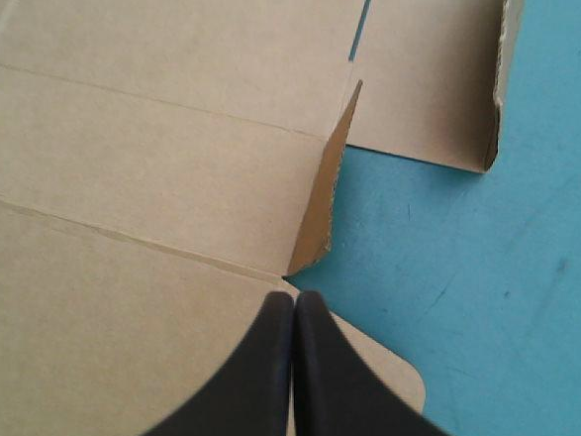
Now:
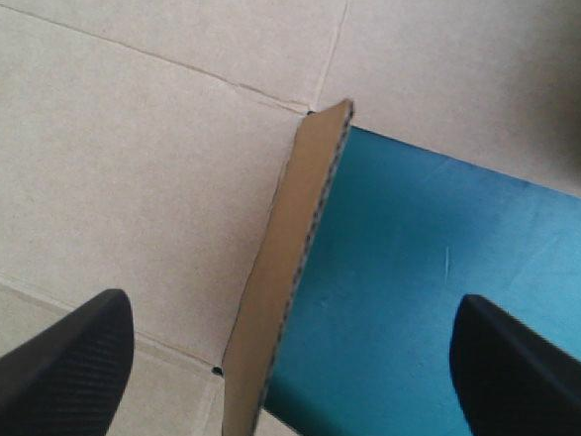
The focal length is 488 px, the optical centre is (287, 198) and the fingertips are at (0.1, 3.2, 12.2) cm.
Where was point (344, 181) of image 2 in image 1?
[348, 174]
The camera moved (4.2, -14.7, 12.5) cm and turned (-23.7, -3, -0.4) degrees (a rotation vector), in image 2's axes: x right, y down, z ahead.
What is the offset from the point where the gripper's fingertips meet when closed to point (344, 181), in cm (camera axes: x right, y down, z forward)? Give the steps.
Match in image 1: (348, 174)
Lens distortion: small
With the camera's turn undone = (348, 174) rotated by (23.7, 3, 0.4) degrees = (384, -46)
Parallax in y = -46 - 181 = -227 px
Pixels from centre = -46 - 198 = -244 px
Depth = (focal length × move down - pixels from centre × move ahead) / parallax = (488 × (-14.7) - (-244) × 12.5) / (-227) = (-7173.6 - (-3050)) / (-227) = -4123.6 / (-227) = 18.2 cm
Right of the camera = (x - centre x) × depth / focal length = (344 - 287) × 18.2 / 488 = 2.1 cm
Down from the camera = (y - centre y) × depth / focal length = (181 - 198) × 18.2 / 488 = -0.6 cm
From the fingertips = (right, down, depth) - fingertips = (2.1, -0.6, 18.2) - (0.1, 3.2, 12.2) = (2.0, -3.8, 6.0) cm
Between the fingers? no
